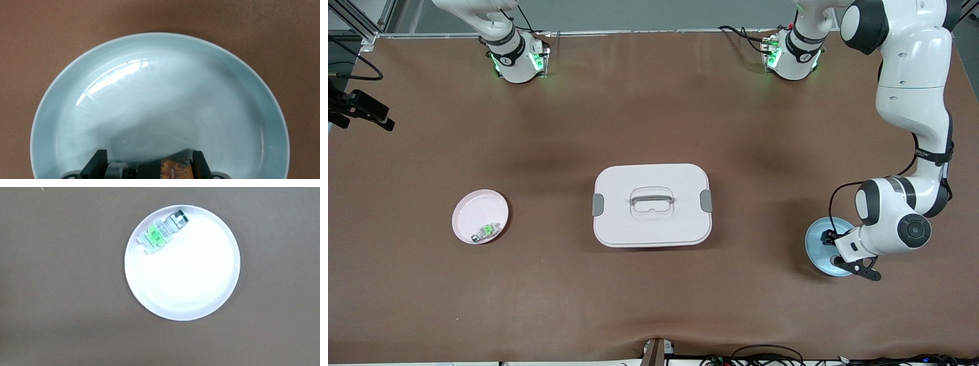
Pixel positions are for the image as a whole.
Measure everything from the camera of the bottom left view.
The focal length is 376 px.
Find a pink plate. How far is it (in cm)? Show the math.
Location: (189, 277)
Opposite edges: (124, 263), (240, 263)
Size in the image = 240 − 124 = 116 px
True size ≈ 18.5 cm
Depth = focal length × true size / size in the image = 376 × 18.5 / 116 = 60.0 cm
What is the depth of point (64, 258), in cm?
61.3
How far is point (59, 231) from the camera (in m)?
0.608
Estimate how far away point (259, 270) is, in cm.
61.1
